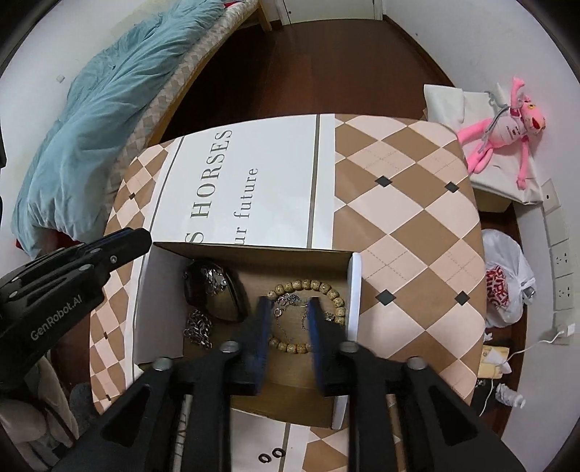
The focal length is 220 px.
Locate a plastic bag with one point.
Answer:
(507,279)

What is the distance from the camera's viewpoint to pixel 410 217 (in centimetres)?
20.1

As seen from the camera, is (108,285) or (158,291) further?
(108,285)

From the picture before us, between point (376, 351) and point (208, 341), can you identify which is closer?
point (376, 351)

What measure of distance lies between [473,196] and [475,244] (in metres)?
0.062

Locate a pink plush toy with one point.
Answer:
(507, 127)

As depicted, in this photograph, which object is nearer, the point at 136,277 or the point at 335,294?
the point at 335,294

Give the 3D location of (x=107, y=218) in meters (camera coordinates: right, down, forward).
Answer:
(-0.391, -0.061, 0.361)

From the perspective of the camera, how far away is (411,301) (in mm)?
180

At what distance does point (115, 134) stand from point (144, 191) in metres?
0.226

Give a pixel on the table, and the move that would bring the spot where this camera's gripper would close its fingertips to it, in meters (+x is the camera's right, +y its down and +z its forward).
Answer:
(398,202), offset (0.112, -0.082, 0.079)

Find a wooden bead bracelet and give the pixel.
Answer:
(308,285)

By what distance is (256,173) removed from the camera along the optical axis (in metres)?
0.257

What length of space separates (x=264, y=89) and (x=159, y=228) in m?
1.076

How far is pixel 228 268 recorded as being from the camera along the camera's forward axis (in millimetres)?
223

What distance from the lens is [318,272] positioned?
0.199 metres

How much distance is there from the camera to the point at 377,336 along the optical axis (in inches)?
7.08

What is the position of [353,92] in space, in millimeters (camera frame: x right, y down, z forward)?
(308, -731, 843)

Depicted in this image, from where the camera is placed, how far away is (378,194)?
0.708 feet

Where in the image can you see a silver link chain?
(198,328)

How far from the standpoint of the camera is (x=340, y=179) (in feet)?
0.756

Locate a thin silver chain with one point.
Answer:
(288, 302)

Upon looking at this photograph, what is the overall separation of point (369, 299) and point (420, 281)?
0.173 feet
